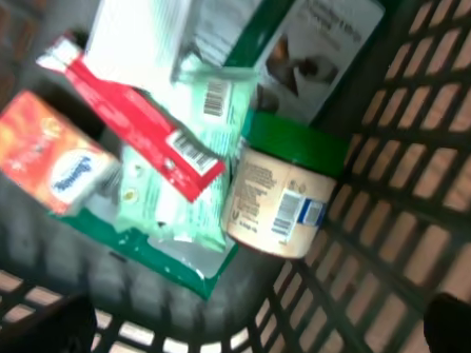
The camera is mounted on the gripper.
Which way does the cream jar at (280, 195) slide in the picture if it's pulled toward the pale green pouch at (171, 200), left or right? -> left
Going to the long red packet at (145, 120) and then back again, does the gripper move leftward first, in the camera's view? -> yes
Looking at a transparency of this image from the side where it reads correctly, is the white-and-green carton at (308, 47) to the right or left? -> right
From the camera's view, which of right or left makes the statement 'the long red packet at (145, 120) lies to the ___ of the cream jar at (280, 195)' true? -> left
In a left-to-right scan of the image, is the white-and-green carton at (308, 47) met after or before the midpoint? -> after
